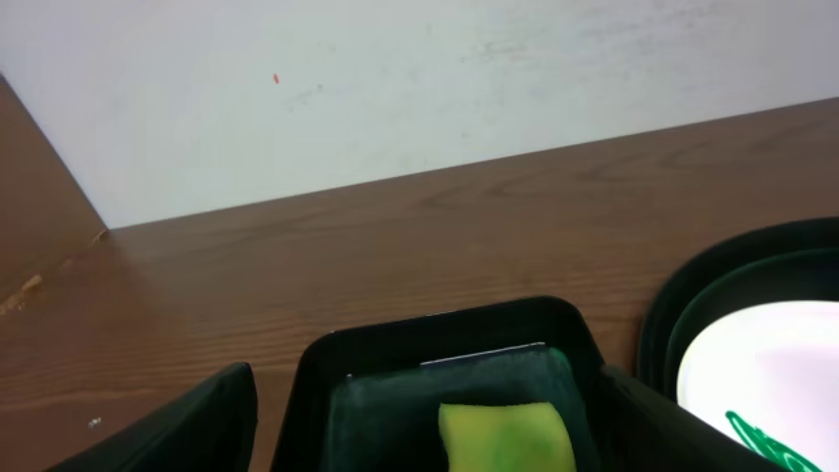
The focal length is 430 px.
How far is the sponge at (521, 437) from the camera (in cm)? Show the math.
True span ≈ 6.8 cm
Opposite edges: (442, 437), (569, 437)
Span in pixels = 569 − 442 = 127 px
Depth = focal length × true span / span in pixels = 430 × 6.8 / 127 = 23.0 cm
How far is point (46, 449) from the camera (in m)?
0.329
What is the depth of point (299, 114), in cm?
57.8
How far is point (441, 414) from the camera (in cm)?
25.0
